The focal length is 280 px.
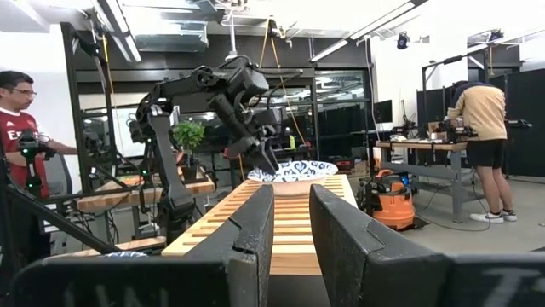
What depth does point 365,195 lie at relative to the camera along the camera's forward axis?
3.224 metres

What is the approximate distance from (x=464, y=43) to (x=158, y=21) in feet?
16.802

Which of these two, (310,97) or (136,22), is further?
(310,97)

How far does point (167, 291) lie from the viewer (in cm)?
3.5

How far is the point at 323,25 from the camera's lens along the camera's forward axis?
4962 mm

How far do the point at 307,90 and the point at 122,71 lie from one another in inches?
131.35

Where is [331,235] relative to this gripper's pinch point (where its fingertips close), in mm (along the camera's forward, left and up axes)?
(-30, -6, -5)

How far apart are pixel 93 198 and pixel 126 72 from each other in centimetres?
351.8

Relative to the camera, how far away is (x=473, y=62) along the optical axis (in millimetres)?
4281

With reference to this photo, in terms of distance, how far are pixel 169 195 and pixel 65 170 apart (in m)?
2.305

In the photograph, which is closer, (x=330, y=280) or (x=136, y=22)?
(x=330, y=280)

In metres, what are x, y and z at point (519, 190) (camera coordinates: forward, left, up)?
(3.882, -3.480, -0.532)

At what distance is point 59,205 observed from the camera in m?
1.899

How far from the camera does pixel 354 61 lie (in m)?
5.567

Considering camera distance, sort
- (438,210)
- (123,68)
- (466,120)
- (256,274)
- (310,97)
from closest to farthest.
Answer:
(256,274), (466,120), (438,210), (123,68), (310,97)

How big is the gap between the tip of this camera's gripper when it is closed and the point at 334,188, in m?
0.477

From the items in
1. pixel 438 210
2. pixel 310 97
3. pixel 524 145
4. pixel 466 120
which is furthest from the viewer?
pixel 310 97

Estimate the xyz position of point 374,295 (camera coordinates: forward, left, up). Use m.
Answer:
(0.056, -0.021, -0.029)

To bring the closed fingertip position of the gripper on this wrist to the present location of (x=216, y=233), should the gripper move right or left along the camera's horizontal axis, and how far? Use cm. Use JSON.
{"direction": "left", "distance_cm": 2.4}

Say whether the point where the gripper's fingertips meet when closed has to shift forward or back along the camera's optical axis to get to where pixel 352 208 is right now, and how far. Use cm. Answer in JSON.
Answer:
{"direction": "back", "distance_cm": 2.6}

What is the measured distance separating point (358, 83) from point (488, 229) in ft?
11.764

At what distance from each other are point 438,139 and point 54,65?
4.728 m

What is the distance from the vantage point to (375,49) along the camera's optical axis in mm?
5451

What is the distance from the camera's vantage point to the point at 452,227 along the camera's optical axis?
2.914 metres

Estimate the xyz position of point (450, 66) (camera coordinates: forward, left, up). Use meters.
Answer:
(4.182, -2.697, 1.316)

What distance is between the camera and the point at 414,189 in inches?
150.97

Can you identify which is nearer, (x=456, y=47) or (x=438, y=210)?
(x=438, y=210)
